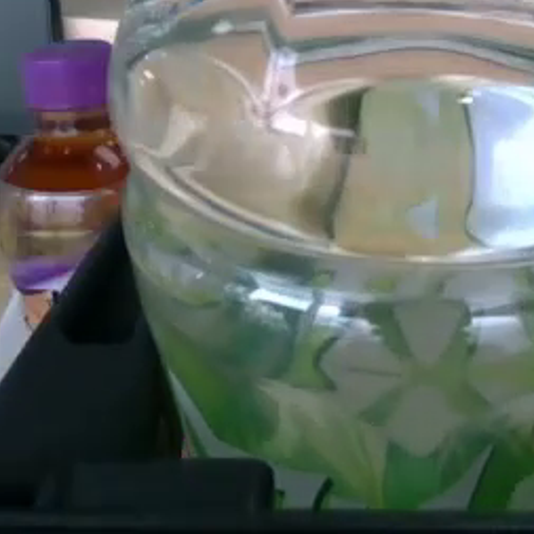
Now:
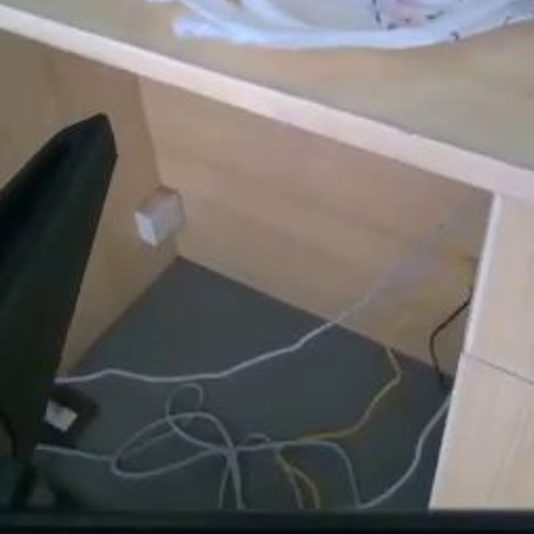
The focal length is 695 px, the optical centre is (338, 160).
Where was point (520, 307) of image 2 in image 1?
out of view
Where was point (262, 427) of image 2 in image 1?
out of view
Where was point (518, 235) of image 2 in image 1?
out of view
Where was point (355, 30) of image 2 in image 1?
out of view
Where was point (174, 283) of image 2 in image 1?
out of view
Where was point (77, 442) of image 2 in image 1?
out of view
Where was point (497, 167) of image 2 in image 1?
out of view
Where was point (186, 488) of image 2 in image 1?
out of view
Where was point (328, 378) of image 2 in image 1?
out of view
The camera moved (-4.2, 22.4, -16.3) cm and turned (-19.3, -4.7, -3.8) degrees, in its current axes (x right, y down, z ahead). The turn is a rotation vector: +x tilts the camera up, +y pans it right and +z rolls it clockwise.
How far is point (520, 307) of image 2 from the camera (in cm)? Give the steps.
In image 1: out of view, so can't triangulate
Estimated depth: about 37.0 cm
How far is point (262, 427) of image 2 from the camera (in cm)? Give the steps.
In image 1: out of view, so can't triangulate
Estimated depth: about 124.0 cm
